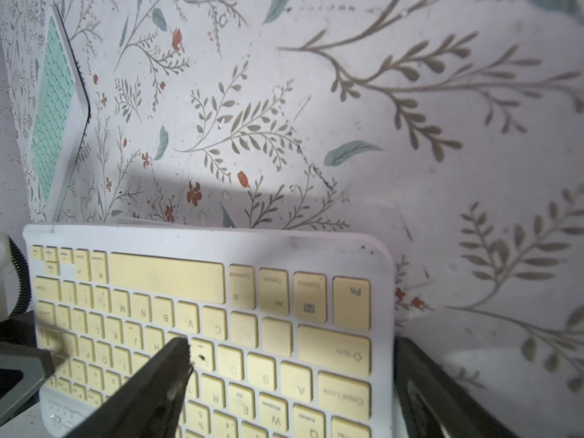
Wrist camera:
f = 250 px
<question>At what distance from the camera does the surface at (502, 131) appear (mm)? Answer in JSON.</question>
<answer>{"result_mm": 74}</answer>
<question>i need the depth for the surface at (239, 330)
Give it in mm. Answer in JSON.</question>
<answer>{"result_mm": 112}</answer>
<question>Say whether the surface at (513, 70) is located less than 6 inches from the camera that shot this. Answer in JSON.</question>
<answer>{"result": true}</answer>
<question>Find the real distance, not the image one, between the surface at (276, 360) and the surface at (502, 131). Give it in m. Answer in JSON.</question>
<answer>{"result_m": 0.112}</answer>
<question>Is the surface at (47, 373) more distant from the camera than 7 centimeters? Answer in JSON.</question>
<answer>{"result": true}</answer>
